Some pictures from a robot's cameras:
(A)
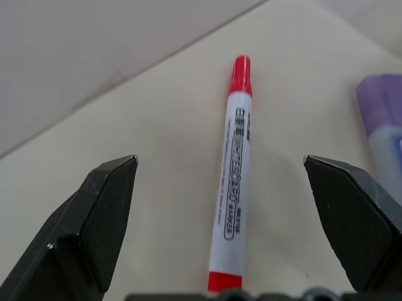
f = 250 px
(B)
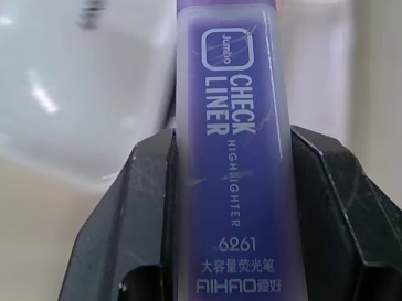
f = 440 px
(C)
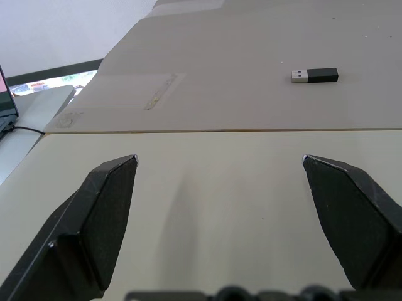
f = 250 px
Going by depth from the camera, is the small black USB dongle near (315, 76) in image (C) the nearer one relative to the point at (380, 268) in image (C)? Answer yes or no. no
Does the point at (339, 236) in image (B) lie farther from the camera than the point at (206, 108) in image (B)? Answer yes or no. no
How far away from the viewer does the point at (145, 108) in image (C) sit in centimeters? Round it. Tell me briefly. I'd estimate 24 cm.
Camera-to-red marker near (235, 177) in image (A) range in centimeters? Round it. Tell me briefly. I'd say 12 cm.
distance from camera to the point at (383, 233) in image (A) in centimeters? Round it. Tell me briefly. Looks like 6 cm.
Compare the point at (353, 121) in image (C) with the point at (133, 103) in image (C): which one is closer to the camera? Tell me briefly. That would be the point at (353, 121) in image (C).
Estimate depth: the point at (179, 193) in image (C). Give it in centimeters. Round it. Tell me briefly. Roughly 15 cm.
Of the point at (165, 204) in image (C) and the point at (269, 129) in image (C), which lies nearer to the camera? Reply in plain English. The point at (165, 204) in image (C), by the look of it.
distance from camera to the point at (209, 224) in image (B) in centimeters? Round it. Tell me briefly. The depth is 8 cm.
